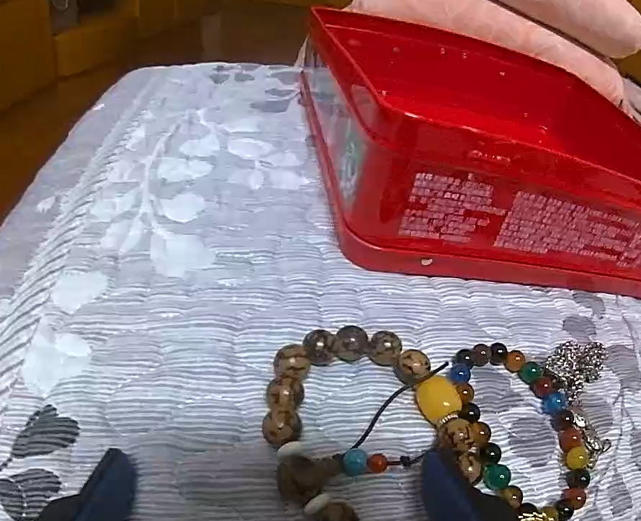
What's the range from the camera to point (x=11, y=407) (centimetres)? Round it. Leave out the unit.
11
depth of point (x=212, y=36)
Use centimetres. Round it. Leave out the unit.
217
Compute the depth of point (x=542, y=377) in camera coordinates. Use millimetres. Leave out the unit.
150
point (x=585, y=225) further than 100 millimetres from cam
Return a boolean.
True
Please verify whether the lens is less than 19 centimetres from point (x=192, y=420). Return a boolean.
True
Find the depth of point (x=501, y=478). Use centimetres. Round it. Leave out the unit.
11
